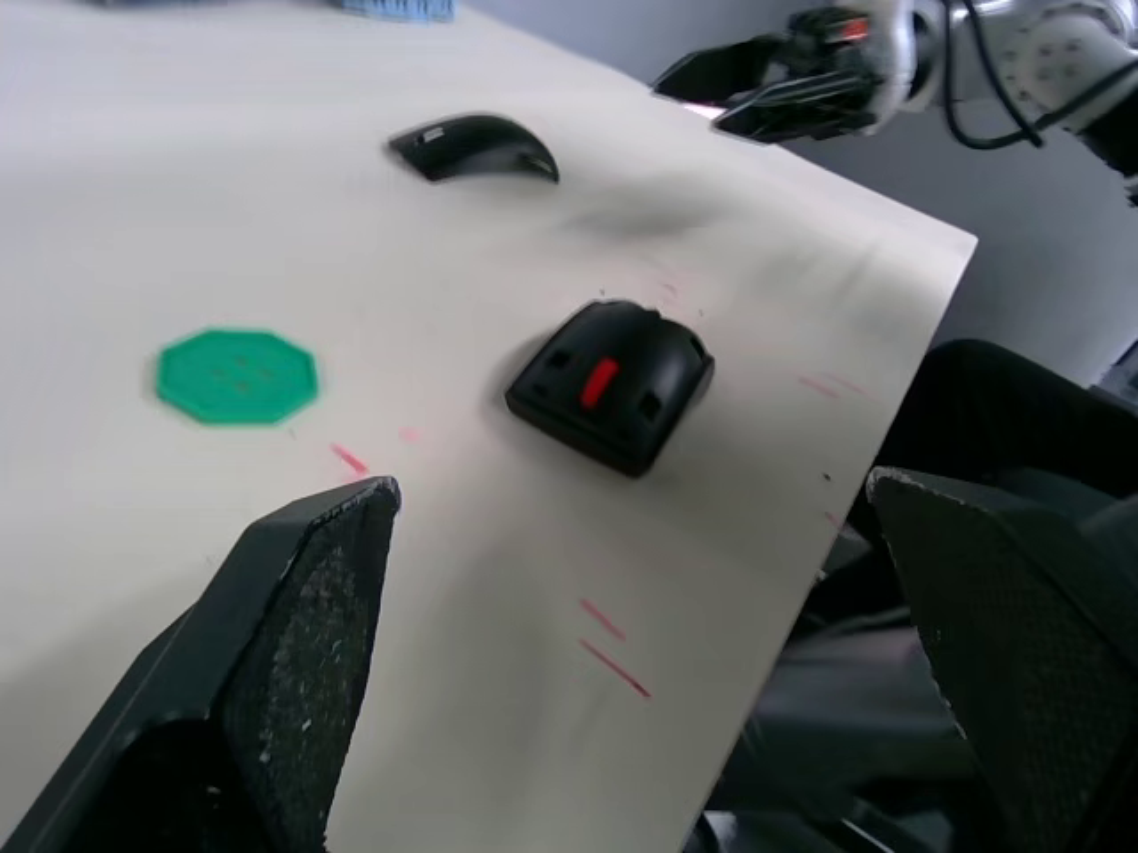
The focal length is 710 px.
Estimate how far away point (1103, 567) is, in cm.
6.7
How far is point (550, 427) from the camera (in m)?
0.24
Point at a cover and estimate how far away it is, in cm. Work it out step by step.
Pixel: (475, 148)
Opposite edges: (388, 148), (546, 148)
Size in the image = 546 − 388 = 158 px
Actual size ≈ 10.0 cm
Depth = focal length × actual size / size in the image = 710 × 10.0 / 158 = 44.9 cm
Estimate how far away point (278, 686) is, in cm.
6.3
